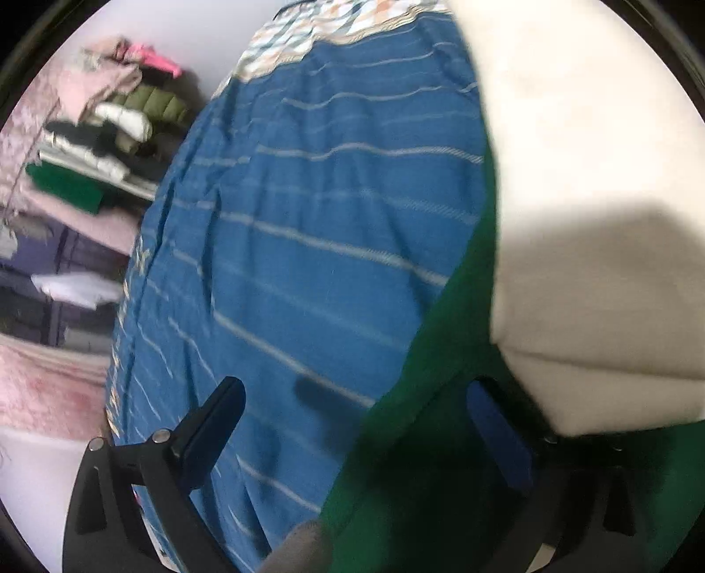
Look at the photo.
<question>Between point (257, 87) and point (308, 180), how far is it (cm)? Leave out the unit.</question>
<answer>30.0</answer>
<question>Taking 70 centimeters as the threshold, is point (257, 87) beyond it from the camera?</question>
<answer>No.</answer>
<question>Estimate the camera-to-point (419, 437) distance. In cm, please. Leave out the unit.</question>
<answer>9.4</answer>
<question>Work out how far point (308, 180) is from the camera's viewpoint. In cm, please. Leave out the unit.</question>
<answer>16.1</answer>
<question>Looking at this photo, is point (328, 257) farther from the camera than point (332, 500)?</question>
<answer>Yes.</answer>
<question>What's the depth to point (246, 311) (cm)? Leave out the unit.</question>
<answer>16.1</answer>
